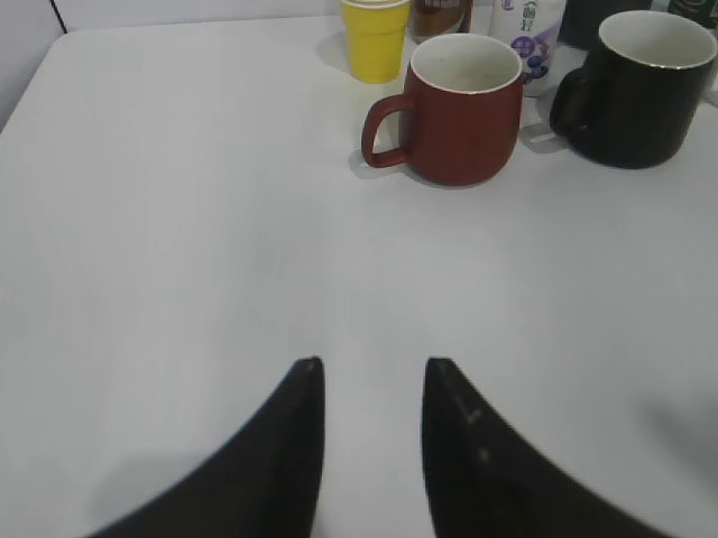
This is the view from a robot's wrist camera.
- Measure point (x=64, y=238) to point (x=696, y=410), straight line. In cm, please.
= 41
- depth check: point (x=585, y=201) beyond point (x=696, y=410)? Return a boolean.
= true
- Point (x=545, y=156) — depth? In cm, please.
= 44
- Work out how far point (x=257, y=516) is from the camera's viewpoint. In cm, please.
= 6
- Would point (x=558, y=181) be more than 32 centimeters from the camera in this shot? Return a boolean.
= true
- How far from point (x=257, y=516) is point (x=585, y=201)? In cm, please.
= 39
- Distance of point (x=64, y=238) from the lens? In cm, please.
= 39
- How far off is point (x=545, y=156) from point (x=558, y=181)? In cm, please.
= 3
